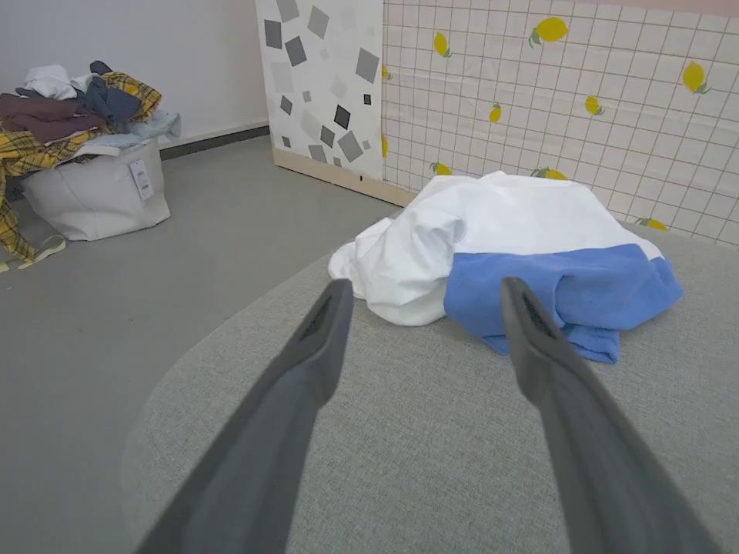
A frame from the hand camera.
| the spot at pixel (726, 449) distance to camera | 20 centimetres |
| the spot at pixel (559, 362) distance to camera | 9 centimetres |
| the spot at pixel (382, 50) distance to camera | 109 centimetres |
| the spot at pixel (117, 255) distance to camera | 118 centimetres |
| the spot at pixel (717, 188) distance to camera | 74 centimetres |
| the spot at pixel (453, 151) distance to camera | 111 centimetres |
